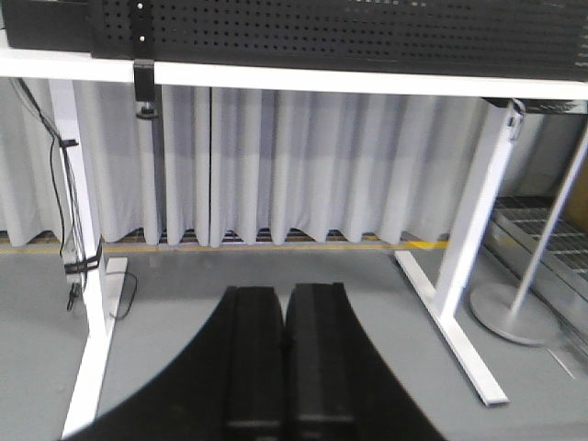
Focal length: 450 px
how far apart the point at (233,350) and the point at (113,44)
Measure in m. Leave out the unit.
0.69
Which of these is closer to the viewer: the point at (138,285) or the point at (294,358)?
point at (294,358)
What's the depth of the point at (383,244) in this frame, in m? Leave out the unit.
1.80
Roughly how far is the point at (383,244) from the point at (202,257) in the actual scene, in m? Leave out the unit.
0.71
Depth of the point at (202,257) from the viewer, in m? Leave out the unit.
1.64
